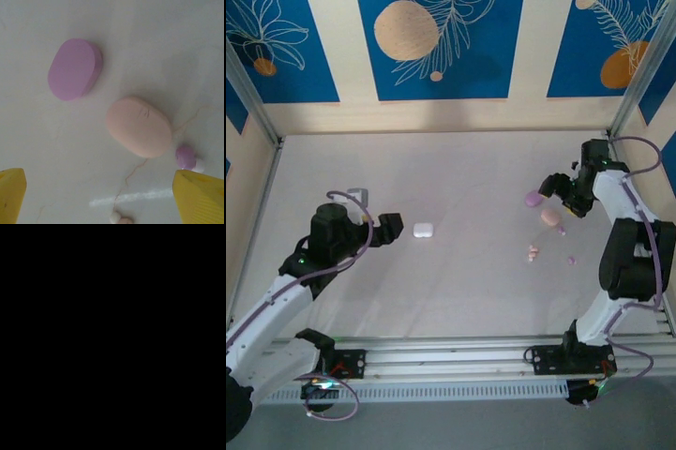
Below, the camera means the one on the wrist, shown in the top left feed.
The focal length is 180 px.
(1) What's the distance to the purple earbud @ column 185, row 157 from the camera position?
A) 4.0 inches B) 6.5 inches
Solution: B
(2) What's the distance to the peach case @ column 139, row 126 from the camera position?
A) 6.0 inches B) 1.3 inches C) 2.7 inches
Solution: A
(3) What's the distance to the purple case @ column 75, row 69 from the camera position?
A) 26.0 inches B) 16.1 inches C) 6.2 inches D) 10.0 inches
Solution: C
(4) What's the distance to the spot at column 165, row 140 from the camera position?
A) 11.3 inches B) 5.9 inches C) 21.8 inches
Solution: B
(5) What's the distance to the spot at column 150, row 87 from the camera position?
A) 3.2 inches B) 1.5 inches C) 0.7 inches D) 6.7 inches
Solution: D
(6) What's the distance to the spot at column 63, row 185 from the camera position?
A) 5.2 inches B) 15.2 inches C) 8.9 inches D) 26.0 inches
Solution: C
